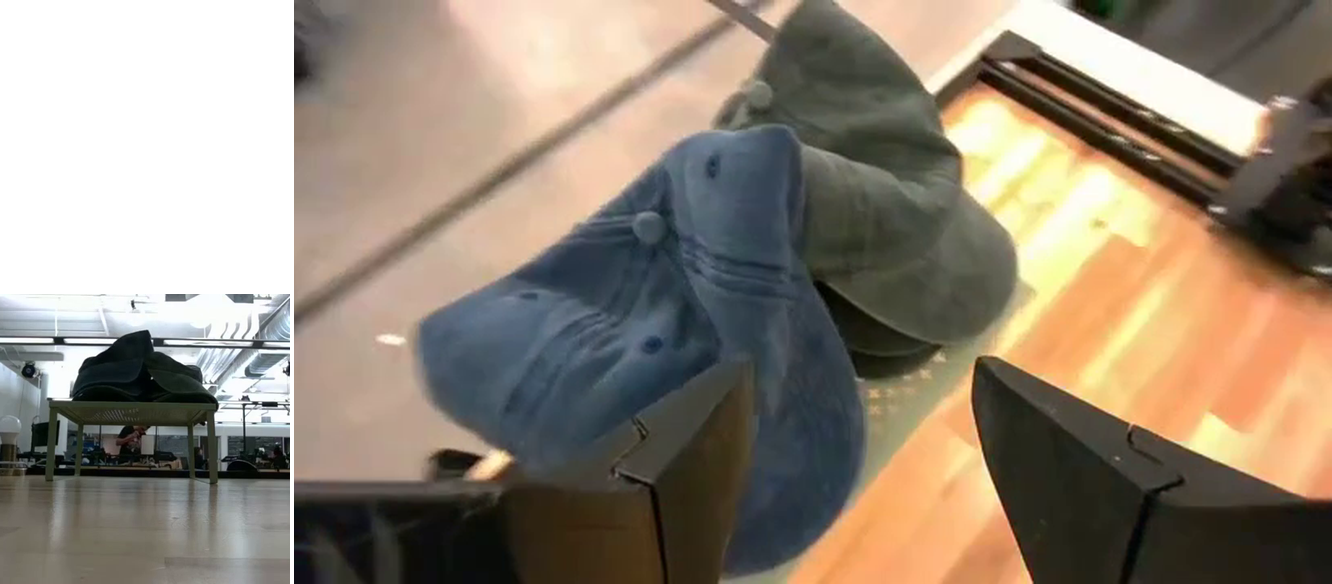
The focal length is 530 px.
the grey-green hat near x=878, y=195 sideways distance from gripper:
Right 2.1 cm.
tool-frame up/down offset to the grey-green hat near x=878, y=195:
Up 1.2 cm.
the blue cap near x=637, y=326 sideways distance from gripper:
Left 9.5 cm.
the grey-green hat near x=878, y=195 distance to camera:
26.8 cm.
